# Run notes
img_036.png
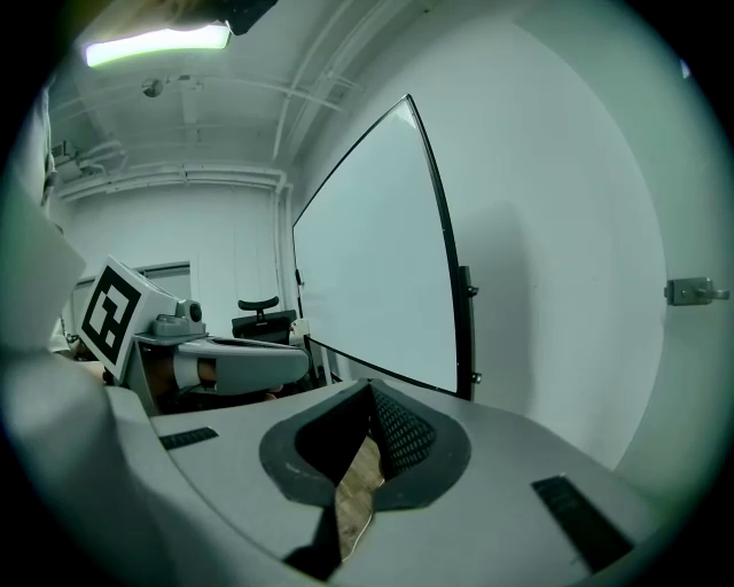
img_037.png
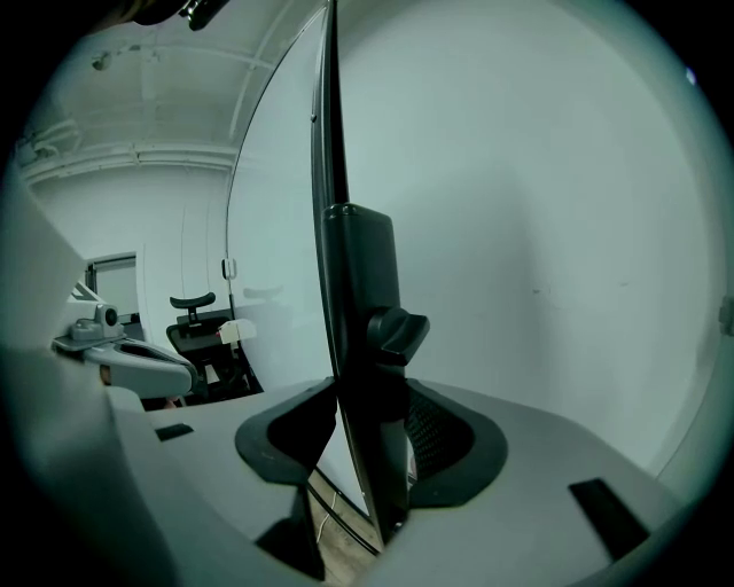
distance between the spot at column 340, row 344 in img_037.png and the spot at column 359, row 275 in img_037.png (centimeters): 3
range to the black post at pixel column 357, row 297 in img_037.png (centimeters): 8
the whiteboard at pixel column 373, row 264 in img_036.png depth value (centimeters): 59
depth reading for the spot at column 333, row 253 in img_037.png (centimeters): 8
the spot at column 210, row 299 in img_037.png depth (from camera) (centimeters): 102
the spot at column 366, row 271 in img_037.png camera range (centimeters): 8
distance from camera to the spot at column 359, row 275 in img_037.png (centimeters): 8
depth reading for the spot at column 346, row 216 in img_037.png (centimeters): 7
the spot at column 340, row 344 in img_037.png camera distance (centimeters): 8
